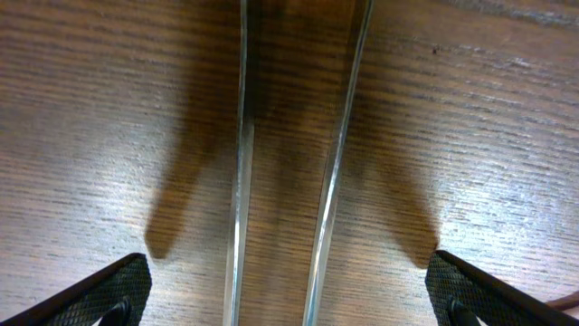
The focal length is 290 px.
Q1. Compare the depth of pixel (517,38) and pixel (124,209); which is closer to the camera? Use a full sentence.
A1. Between pixel (517,38) and pixel (124,209), the one closer to the camera is pixel (517,38).

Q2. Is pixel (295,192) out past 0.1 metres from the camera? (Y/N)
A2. N

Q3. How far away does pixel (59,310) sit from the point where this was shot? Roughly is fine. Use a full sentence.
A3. Pixel (59,310) lies at roughly 0.06 metres from the camera.

